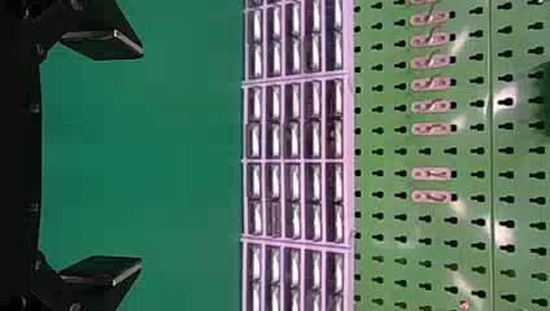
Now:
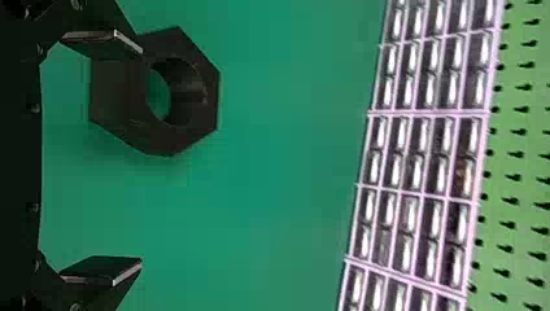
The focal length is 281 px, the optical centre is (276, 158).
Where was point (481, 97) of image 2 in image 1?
[340, 58]
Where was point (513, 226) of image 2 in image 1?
[381, 174]
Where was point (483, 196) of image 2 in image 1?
[357, 151]
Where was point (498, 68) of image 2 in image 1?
[355, 29]
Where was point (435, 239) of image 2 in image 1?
[318, 201]
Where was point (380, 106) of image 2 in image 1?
[253, 76]
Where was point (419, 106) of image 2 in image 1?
[288, 73]
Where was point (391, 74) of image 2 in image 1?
[258, 41]
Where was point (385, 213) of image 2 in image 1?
[272, 184]
